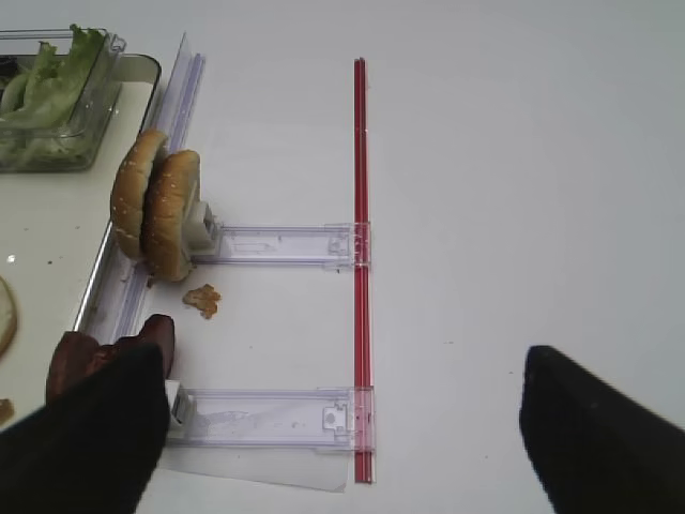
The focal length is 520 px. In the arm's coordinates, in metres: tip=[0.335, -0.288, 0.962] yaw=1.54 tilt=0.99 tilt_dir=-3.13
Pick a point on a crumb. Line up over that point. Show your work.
Crumb: pixel (200, 301)
Going straight down, the gripper lands: below the picture
Error right in the picture ≈ -0.108 m
Error up in the picture ≈ 0.129 m
Picture right, in the arm's axes = (cos(yaw), sin(yaw)) = (cos(1.54), sin(1.54)) = (0.031, 1.000)
Picture up, in the arm's axes = (-sin(yaw), cos(yaw)) = (-1.000, 0.031)
Move = error right · picture right + error up · picture up = -0.108 · (0.031, 1.000) + 0.129 · (-1.000, 0.031) = (-0.132, -0.104) m
Target = tip + move = (0.335, -0.288) + (-0.132, -0.104) = (0.203, -0.392) m
Length of the move = √((-0.132)² + (-0.104)²) = 0.168 m
Lined up already (within 0.02 m)? 0.168 ≥ 0.02, so no
